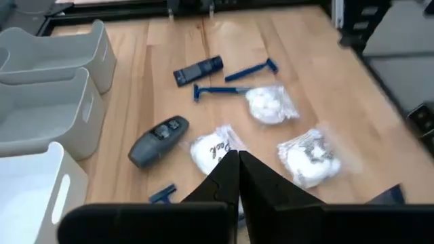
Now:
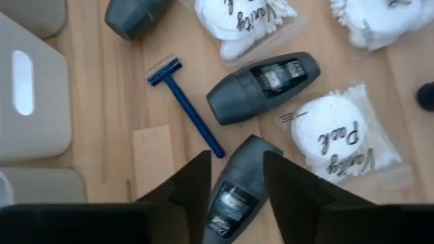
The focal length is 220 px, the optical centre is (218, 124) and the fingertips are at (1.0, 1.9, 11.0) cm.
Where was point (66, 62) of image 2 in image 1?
[88, 177]
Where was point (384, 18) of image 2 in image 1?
[310, 169]
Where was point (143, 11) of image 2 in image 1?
[154, 150]
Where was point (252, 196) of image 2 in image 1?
out of view
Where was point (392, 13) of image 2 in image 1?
[314, 166]
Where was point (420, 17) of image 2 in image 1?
[331, 169]
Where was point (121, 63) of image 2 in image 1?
[131, 184]
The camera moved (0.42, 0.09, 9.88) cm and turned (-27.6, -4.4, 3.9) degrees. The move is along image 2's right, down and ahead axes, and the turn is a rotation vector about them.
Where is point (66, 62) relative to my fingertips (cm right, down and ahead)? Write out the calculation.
Match in image 1: (88, 177)
Lens distortion: small
Corrected for the turn = (88, 177) rotated by (27.6, 4.4, -3.9) degrees = (111, 77)
Parallax in x = 111 − 66 = 45 px
Pixels from centre = 111 − 218 = -107 px
Depth = (focal length × move right − pixels from centre × move ahead) ÷ parallax = (220 × 0.42 − (-107) × 9.88) ÷ 45 = (92.4 − (-1057.16)) ÷ 45 = 1149.56 ÷ 45 = 25.5 cm
Right of the camera ≈ -17.8 cm
Down from the camera ≈ -7.2 cm
From the fingertips = (right, down, depth) − fingertips = (-17.8, -7.2, 25.5) − (1.0, 1.9, 11.0) = (-18.8, -9.1, 14.5) cm
Between the fingers? no
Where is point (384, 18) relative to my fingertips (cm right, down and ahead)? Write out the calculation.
Match in image 1: (310, 169)
Lens distortion: small
Corrected for the turn = (310, 169) rotated by (27.6, 4.4, -3.9) degrees = (333, 53)
Parallax in x = 333 − 384 = -51 px
Pixels from centre = 333 − 218 = 115 px
Depth = (focal length × move right − pixels from centre × move ahead) ÷ parallax = (220 × 0.42 − 115 × 9.88) ÷ (-51) = (92.4 − 1136.2) ÷ (-51) = -1043.8 ÷ (-51) = 20.5 cm
Right of the camera ≈ 15.7 cm
Down from the camera ≈ -10.0 cm
From the fingertips = (right, down, depth) − fingertips = (15.7, -10.0, 20.5) − (1.0, 1.9, 11.0) = (14.7, -11.9, 9.5) cm
Between the fingers? no
